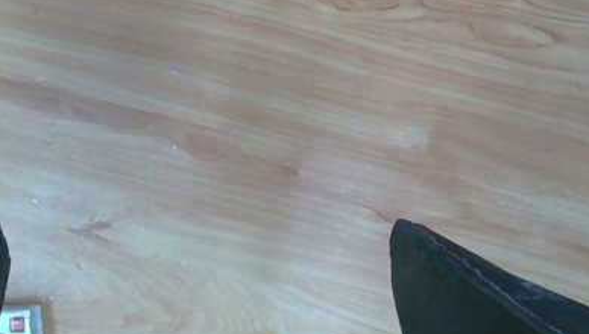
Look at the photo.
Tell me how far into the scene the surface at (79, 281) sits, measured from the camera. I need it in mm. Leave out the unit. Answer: 345
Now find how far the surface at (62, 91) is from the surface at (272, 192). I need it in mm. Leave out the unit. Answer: 127
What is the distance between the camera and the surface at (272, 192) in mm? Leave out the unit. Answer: 354
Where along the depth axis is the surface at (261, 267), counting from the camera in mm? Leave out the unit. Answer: 354
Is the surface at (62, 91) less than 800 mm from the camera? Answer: yes
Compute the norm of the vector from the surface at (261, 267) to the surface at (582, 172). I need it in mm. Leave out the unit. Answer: 177
